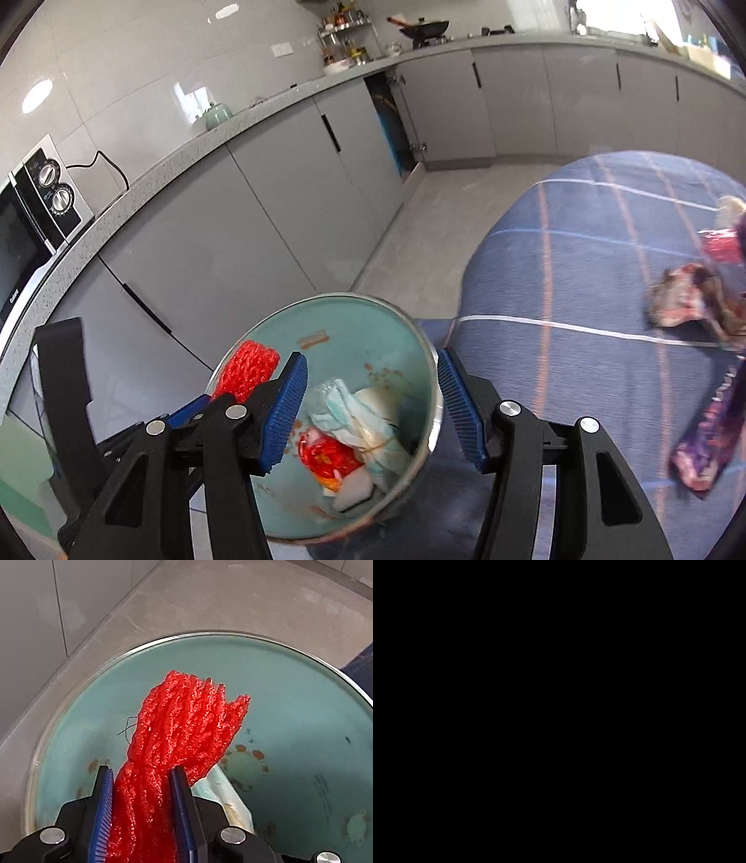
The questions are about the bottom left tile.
Compute the depth of the round teal bin @ (319, 772) in camera coordinates.
(1) 0.415 m
(2) 0.245 m
Answer:
(2) 0.245 m
What distance separates the round teal bin @ (319, 772) from the spot at (319, 820)?
(1) 0.062 m
(2) 0.042 m
Answer:
(2) 0.042 m
Which of these two is further from the camera: the spot at (70, 593), the spot at (200, 641)?
(1) the spot at (70, 593)
(2) the spot at (200, 641)
Answer:
(1) the spot at (70, 593)
How far off is the spot at (336, 764) from whoever took this picture?
(1) 0.067 m
(2) 0.123 m
(3) 0.227 m
Answer:
(3) 0.227 m
What is the distance between the camera and the spot at (131, 826)?
(1) 0.069 m
(2) 0.106 m
Answer:
(2) 0.106 m
What's the depth of the spot at (319, 820) in this frame?
(1) 0.502 m
(2) 0.245 m
Answer:
(2) 0.245 m
Depth to the spot at (179, 765), please.
(1) 0.911 m
(2) 0.237 m
(3) 0.465 m
(4) 0.121 m
Answer:
(4) 0.121 m
Estimate, in the real 3D scene, the distance from the spot at (59, 766) to the spot at (200, 641).
(1) 0.335 m
(2) 0.120 m
(3) 0.200 m
Answer:
(2) 0.120 m
